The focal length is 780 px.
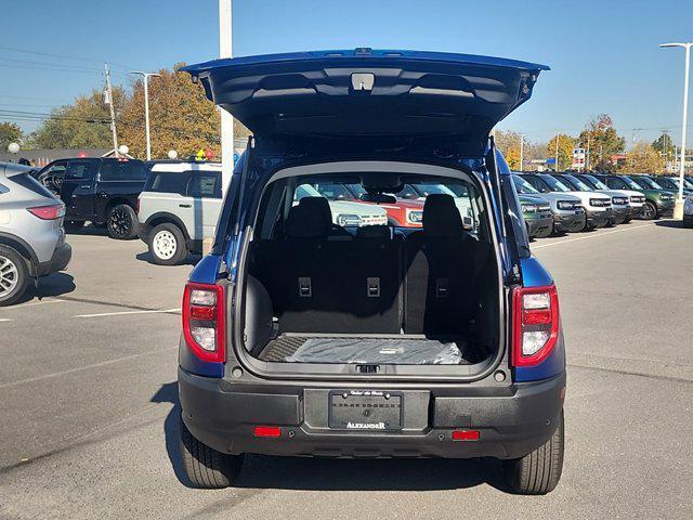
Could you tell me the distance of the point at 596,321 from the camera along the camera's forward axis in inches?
356

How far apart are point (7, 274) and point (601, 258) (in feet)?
36.4

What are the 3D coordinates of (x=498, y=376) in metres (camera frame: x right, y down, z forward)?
(0.70, 0.54, 3.59)

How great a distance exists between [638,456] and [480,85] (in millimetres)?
2568

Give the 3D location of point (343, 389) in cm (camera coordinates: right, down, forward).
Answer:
(-1, 59, 357)

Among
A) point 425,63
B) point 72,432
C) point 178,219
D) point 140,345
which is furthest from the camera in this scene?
point 178,219

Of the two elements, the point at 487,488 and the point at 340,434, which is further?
the point at 487,488

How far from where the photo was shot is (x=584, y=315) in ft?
30.6

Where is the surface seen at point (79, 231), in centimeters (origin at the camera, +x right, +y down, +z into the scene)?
(-740, -80, 2167)

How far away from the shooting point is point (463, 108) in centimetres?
380

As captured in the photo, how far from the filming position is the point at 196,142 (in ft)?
239

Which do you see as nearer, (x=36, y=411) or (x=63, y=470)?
(x=63, y=470)

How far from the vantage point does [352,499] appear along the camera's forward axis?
4.04m

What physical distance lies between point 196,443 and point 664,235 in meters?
20.4

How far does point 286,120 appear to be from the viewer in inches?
159

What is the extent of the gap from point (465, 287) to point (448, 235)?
1.11 ft

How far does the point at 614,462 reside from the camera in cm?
457

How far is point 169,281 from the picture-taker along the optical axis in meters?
12.2

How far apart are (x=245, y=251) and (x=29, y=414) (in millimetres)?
2585

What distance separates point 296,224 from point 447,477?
173 cm

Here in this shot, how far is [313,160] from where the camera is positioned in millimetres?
4172

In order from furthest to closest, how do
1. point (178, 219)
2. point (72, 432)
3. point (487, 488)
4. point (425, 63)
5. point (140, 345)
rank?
1. point (178, 219)
2. point (140, 345)
3. point (72, 432)
4. point (487, 488)
5. point (425, 63)
